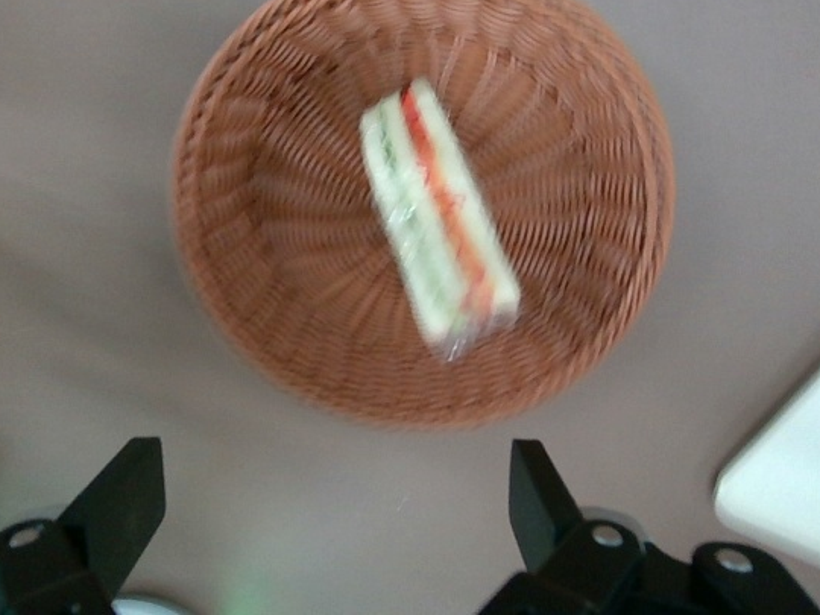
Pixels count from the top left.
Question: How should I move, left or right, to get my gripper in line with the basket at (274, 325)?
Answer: Left.

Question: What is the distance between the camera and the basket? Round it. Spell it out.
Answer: Forty centimetres.

